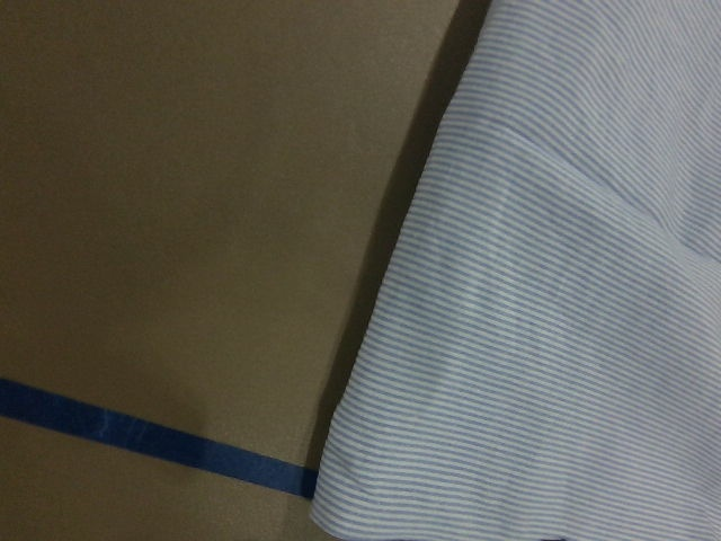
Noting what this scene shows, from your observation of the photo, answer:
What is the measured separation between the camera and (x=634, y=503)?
0.705 feet

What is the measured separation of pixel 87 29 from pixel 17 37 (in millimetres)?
16

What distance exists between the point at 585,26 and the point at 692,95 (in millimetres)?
69

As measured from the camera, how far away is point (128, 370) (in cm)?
14.8

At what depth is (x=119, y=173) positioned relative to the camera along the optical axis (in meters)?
0.14

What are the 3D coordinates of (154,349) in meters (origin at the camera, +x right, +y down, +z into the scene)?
(-0.060, 0.022, 0.153)

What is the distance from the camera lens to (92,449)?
14.5 cm

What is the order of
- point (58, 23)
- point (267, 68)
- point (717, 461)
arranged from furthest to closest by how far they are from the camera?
point (717, 461), point (267, 68), point (58, 23)

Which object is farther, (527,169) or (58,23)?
(527,169)

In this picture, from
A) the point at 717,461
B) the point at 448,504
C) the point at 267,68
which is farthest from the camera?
the point at 717,461

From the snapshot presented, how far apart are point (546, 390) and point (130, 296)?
0.14 m

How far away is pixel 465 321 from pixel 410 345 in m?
0.02

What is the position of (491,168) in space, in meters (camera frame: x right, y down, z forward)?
(0.042, -0.034, 0.170)

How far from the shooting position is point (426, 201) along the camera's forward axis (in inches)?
6.70

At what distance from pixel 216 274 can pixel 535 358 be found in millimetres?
114

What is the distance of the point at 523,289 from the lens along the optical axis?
18.2 cm

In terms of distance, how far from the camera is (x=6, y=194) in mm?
131

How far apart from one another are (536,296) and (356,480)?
8.7 centimetres

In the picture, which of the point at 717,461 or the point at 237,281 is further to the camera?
the point at 717,461

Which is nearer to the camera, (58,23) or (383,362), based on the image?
(58,23)

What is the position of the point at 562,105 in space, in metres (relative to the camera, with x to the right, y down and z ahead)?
(0.068, -0.057, 0.176)

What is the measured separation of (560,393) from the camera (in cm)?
19.5

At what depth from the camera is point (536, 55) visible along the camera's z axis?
0.565 feet
